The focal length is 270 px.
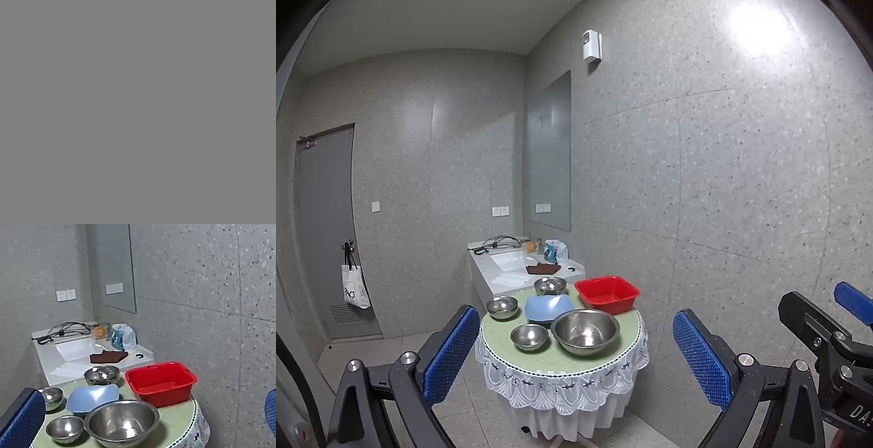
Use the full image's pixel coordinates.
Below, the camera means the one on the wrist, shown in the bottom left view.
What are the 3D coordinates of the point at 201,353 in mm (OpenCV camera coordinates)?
(264, 74, 1087)

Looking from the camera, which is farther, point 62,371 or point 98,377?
point 62,371

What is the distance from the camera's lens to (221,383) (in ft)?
3.310

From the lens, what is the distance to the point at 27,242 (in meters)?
2.029

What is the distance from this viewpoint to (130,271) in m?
1.535

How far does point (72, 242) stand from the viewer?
2.194m

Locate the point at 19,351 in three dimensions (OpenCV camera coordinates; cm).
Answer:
(-106.6, 14.7, 220.8)

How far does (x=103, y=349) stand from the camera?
5.443 ft

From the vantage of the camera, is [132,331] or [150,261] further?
[132,331]

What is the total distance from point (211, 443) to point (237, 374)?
445mm

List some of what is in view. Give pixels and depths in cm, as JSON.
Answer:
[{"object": "large bowl", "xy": [123, 425], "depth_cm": 72.7}]

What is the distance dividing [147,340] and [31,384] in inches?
54.57

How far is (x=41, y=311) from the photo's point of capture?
7.300 feet

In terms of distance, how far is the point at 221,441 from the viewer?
107.8 cm

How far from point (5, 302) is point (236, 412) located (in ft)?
6.473

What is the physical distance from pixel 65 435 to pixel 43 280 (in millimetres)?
1759

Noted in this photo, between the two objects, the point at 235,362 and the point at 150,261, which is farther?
the point at 150,261

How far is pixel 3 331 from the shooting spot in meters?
2.113
